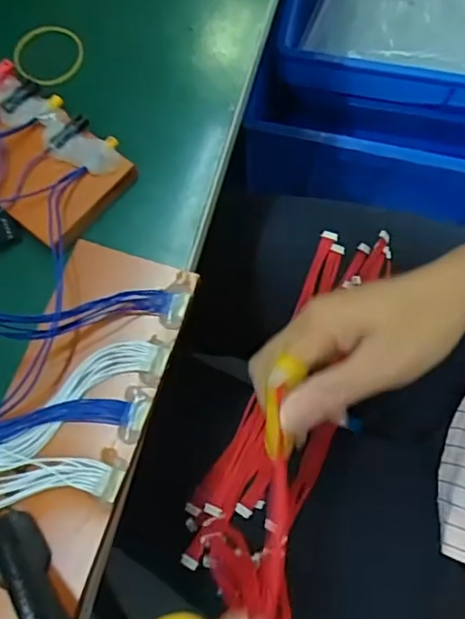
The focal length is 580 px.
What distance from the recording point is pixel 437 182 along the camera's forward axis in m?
0.705

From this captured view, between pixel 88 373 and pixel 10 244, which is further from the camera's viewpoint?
pixel 10 244

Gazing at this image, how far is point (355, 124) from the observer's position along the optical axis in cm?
77.1

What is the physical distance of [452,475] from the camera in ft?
1.325

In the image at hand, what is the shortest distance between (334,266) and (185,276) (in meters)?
0.173

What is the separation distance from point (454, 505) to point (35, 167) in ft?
1.136

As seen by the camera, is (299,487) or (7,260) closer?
(7,260)

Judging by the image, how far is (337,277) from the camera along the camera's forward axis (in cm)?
46.0

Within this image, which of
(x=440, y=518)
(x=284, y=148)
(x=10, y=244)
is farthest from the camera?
(x=284, y=148)

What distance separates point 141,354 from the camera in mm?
306

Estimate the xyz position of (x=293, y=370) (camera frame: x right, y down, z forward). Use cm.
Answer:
(3.4, 3.4, 33.0)

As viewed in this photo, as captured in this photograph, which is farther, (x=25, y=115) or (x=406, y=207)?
(x=406, y=207)

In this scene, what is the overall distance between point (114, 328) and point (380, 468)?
0.247 metres

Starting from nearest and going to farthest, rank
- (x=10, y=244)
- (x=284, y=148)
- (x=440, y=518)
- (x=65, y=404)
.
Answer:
(x=65, y=404) < (x=10, y=244) < (x=440, y=518) < (x=284, y=148)

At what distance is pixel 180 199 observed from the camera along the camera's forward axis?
354 millimetres

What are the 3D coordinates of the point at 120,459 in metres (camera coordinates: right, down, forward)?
(-0.055, 0.073, 0.292)

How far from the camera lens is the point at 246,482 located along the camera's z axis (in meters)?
0.424

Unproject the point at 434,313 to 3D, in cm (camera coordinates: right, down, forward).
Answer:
(11.3, 0.2, 32.7)

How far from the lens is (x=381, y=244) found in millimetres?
452

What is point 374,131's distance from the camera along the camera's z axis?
30.65 inches

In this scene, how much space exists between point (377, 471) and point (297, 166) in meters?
0.437

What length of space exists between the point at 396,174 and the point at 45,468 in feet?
1.873

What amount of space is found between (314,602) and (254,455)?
104 mm
